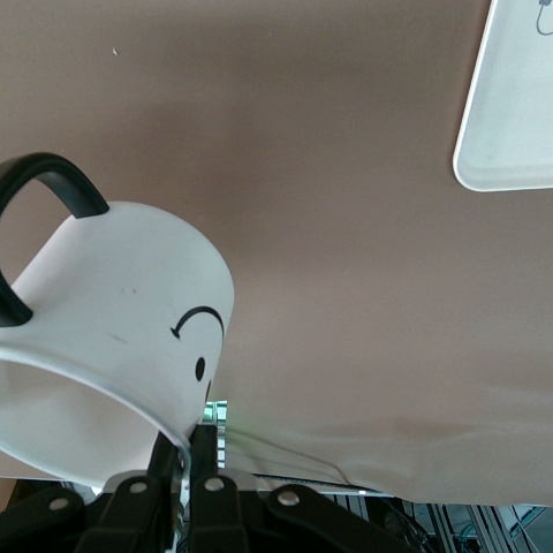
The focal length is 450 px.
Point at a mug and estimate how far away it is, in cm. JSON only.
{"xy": [91, 357], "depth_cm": 12.6}
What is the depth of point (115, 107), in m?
0.37
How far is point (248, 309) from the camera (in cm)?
50.9
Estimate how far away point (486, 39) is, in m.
0.33
